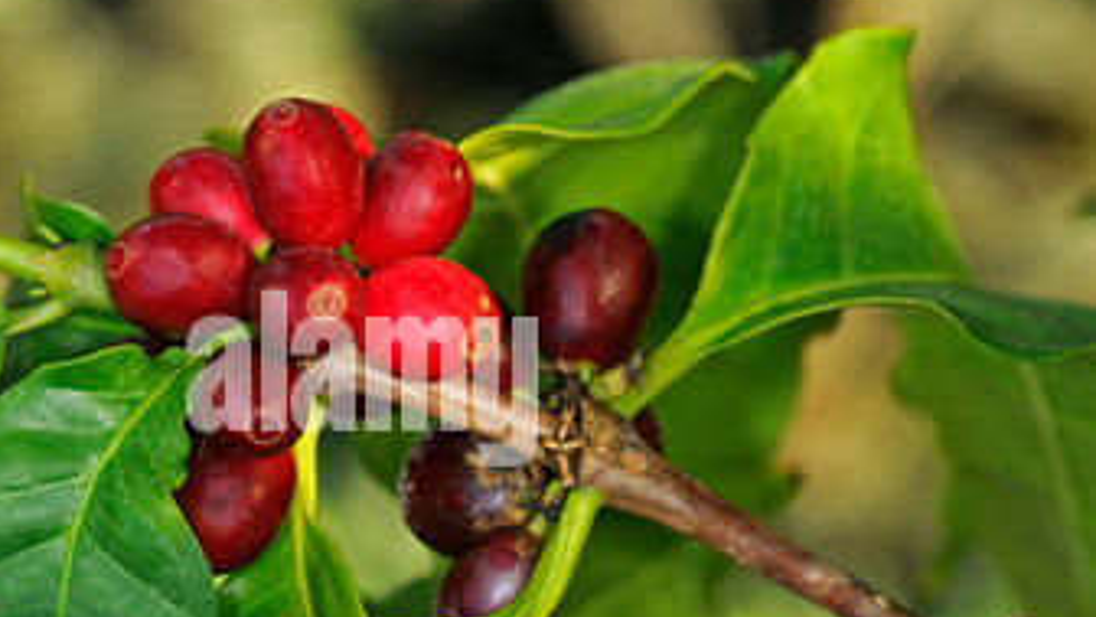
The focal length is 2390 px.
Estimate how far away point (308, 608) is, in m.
0.256
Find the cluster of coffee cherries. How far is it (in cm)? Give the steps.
Location: (298, 288)
Endpoints: (184, 514), (399, 132)
Apparent size = √((399 − 184)² + (514 − 132)²) = 438 px
Actual size ≈ 4.3 cm
Distance = focal length × actual size ÷ apparent size = 2390 × 4.3 ÷ 438 = 23.5 cm
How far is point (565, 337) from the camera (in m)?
0.252
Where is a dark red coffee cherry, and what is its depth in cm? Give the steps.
Location: (592, 285)
Endpoints: (588, 360), (595, 210)
Apparent size = √((595 − 588)² + (360 − 210)²) = 150 px
Actual size ≈ 1.6 cm
Distance = focal length × actual size ÷ apparent size = 2390 × 1.6 ÷ 150 = 25.5 cm
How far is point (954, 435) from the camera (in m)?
0.327
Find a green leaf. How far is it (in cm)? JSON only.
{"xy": [63, 615], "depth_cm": 23.0}
